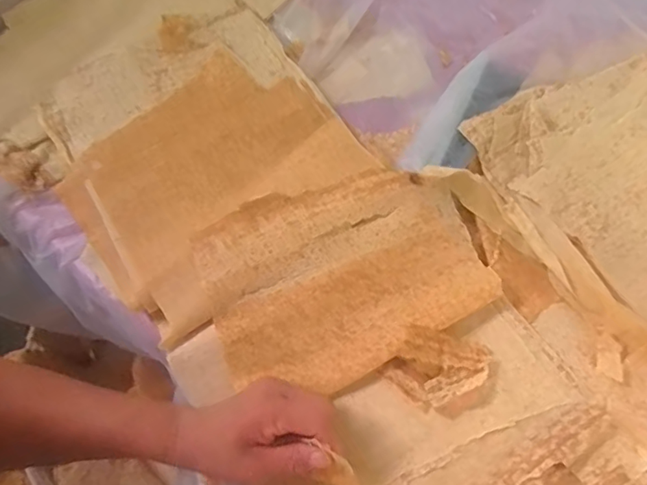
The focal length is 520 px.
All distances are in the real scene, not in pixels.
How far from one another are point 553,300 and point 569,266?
0.115 feet

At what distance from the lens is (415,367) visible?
1.443 feet

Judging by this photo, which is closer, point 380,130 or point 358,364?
point 358,364

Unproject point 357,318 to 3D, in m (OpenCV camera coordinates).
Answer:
(0.030, 0.067, 0.459)

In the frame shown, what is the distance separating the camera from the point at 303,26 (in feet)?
2.21

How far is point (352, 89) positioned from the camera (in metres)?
0.64

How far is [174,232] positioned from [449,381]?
11.36 inches

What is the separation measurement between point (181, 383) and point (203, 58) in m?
0.38

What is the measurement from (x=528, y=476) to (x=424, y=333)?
0.13 metres

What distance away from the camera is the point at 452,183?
1.673 feet

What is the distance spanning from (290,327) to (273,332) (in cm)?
1.6

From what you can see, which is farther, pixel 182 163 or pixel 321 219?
pixel 182 163

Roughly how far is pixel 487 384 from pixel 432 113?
0.29 meters

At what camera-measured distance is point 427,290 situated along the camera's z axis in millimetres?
468

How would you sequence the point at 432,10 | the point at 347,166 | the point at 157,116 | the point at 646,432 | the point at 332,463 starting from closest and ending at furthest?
the point at 332,463, the point at 646,432, the point at 347,166, the point at 157,116, the point at 432,10

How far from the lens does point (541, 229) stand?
1.617 ft

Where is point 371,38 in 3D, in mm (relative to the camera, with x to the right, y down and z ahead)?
(62, -261, 661)

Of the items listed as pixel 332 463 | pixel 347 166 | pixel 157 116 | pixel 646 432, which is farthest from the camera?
pixel 157 116

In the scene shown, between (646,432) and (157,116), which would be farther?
(157,116)

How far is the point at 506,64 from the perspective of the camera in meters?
0.59

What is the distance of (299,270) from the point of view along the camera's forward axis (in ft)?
1.53

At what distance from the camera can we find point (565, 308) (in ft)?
1.53

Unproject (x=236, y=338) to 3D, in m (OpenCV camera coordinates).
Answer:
(-0.076, 0.084, 0.455)
